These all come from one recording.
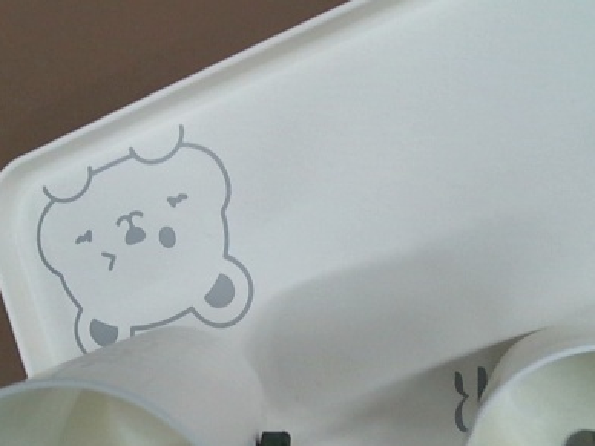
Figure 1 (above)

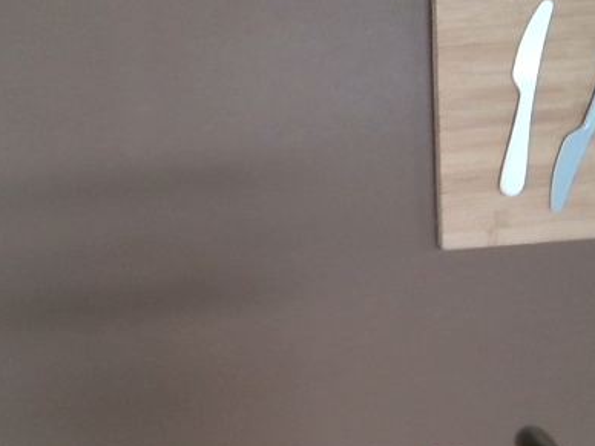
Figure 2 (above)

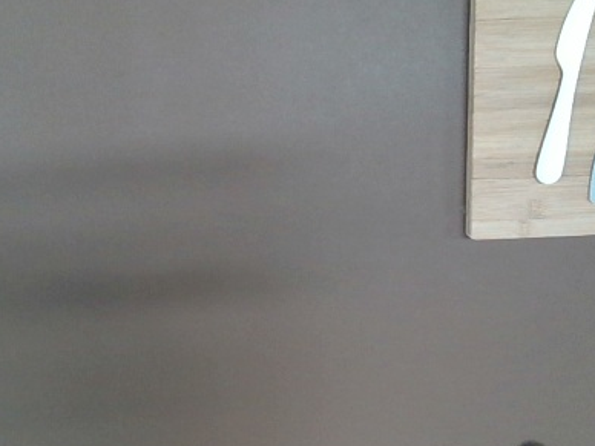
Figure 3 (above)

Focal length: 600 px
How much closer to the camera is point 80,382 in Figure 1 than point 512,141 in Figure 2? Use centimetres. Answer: 43.0 cm
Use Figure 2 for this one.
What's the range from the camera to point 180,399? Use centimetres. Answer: 59.3 cm
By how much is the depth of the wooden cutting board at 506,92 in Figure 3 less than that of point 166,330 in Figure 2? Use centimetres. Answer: 7.9 cm
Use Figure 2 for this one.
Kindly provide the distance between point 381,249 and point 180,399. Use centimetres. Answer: 25.2 cm
